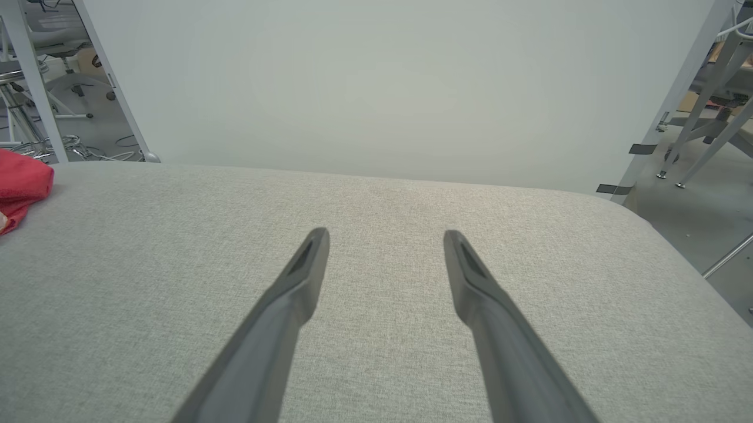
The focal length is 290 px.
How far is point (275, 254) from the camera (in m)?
0.303
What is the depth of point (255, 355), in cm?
6.4
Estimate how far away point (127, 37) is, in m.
0.613
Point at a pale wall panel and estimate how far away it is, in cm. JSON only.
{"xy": [376, 89], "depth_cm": 57.6}
